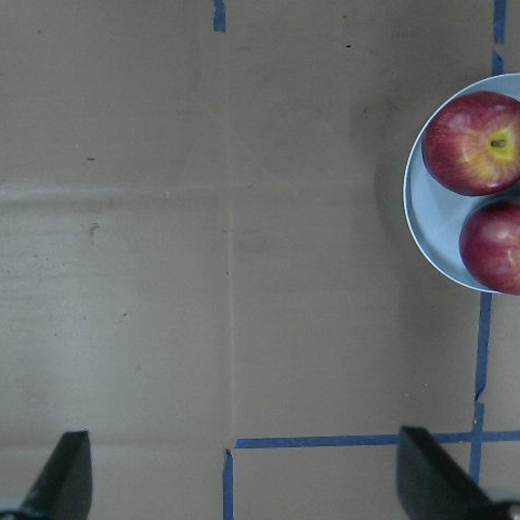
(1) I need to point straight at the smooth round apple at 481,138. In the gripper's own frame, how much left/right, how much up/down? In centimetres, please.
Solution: Right by 18.8 cm and up by 12.6 cm
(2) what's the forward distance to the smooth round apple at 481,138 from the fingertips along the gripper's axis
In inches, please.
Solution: Approximately 8.7 in
